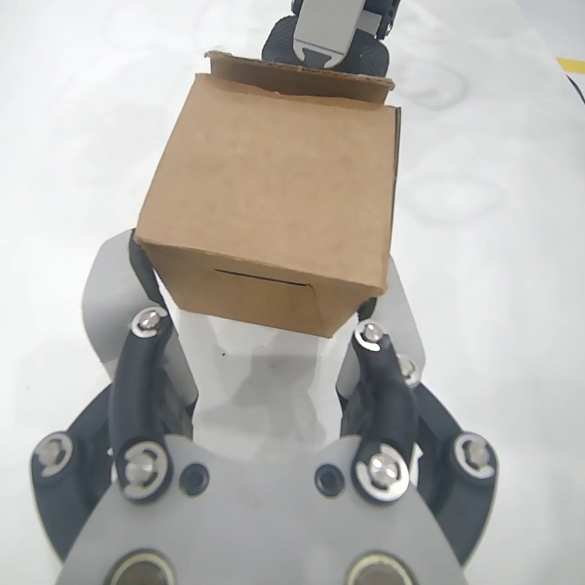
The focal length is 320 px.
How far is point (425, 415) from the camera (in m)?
0.079
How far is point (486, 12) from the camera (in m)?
0.330
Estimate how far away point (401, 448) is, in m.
0.063
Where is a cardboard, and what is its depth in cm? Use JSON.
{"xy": [266, 215], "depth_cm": 9.6}
